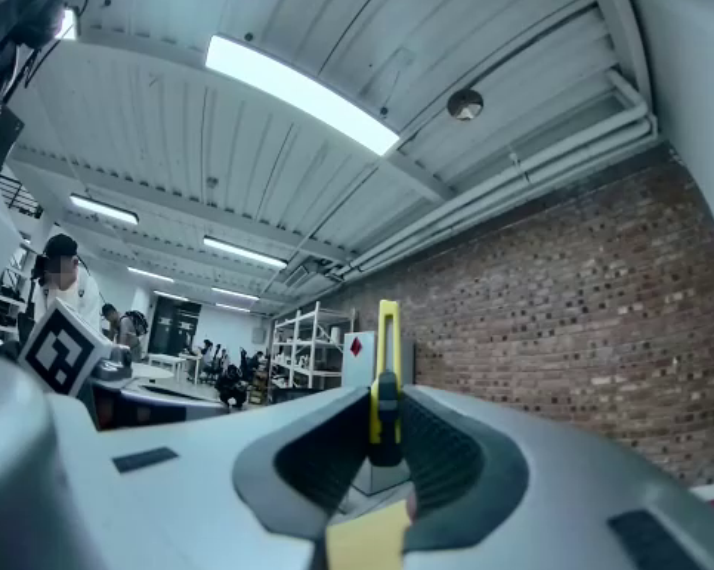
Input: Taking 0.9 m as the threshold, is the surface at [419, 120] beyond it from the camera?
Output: yes
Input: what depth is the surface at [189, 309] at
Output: around 4.87 m
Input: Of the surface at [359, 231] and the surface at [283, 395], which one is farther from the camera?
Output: the surface at [359, 231]
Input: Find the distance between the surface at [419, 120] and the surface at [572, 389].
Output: around 2.09 m
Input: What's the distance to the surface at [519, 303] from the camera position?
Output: around 1.38 m
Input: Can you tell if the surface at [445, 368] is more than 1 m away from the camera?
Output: yes
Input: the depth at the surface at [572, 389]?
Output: around 0.93 m
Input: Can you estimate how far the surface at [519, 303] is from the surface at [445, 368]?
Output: around 0.86 m
